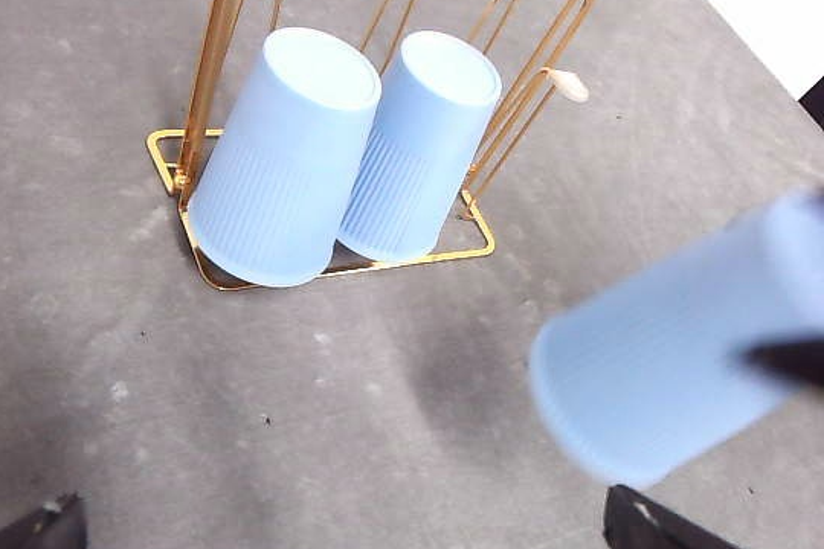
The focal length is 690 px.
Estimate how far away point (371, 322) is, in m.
0.441
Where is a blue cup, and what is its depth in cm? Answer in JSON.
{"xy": [269, 202], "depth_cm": 33.2}
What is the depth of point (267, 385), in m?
0.389
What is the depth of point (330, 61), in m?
0.314
